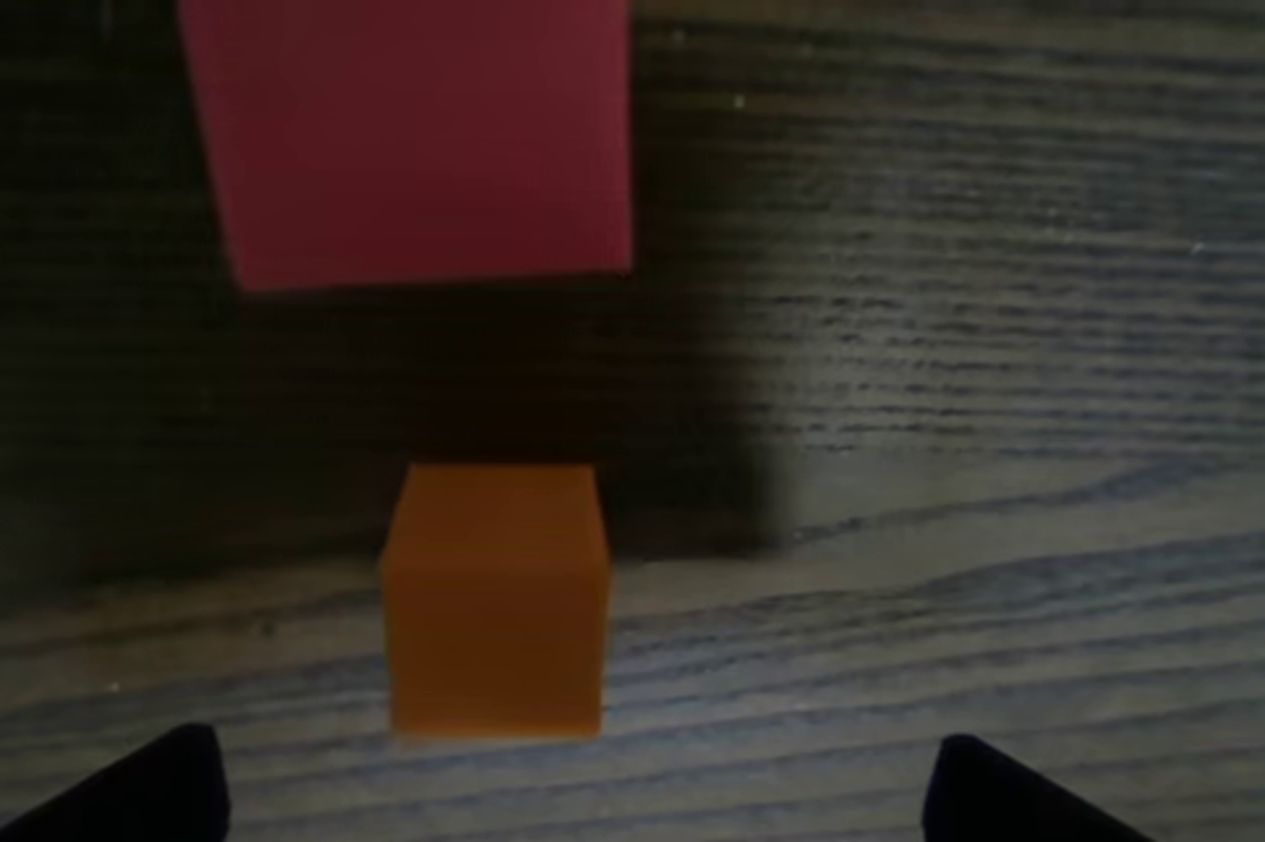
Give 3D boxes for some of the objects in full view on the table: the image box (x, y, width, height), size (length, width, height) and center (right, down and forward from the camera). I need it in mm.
orange cube: [382, 465, 230, 272], [24, 24, 28], [-17, 21, 106] mm

